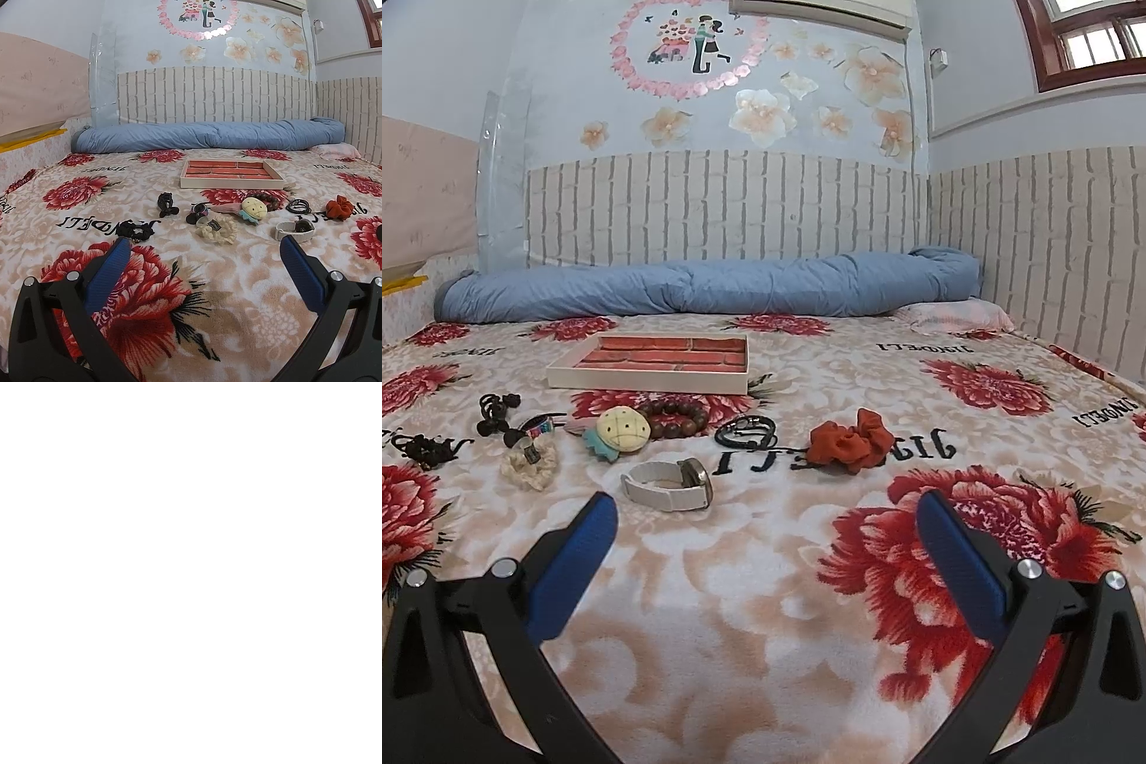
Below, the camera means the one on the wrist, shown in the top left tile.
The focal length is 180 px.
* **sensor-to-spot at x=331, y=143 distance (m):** 0.972
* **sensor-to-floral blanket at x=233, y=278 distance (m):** 0.238
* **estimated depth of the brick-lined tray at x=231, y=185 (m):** 0.546
